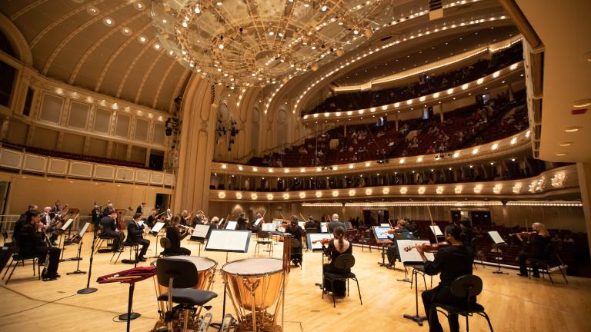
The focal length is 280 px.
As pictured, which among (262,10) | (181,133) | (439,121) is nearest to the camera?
(262,10)

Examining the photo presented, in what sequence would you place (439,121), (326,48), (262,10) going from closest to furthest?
(262,10) < (326,48) < (439,121)

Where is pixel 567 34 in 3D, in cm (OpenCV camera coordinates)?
(240, -116, 245)

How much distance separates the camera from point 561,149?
6113 mm

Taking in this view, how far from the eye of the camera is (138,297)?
489cm

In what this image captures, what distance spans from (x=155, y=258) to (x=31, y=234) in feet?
11.8

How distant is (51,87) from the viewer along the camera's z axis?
608 inches

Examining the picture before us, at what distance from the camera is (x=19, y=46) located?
13492mm

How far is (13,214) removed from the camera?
12.9 meters

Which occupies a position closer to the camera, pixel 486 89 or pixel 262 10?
pixel 262 10

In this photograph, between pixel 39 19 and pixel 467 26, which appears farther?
pixel 467 26

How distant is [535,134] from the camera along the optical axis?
214 inches

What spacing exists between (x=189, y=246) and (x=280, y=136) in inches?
705

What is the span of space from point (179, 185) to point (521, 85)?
2629cm

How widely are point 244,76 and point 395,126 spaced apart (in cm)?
2138

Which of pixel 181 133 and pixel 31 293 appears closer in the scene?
pixel 31 293

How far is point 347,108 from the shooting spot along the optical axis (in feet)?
92.9

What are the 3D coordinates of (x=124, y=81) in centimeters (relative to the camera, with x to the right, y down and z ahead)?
(-1097, -545, 1778)

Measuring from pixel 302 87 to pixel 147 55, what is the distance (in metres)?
15.1

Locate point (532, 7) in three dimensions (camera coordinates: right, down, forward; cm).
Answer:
(178, -120, 209)

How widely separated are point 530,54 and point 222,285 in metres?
6.15

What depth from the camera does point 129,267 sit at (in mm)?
7234

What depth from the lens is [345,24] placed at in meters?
7.13
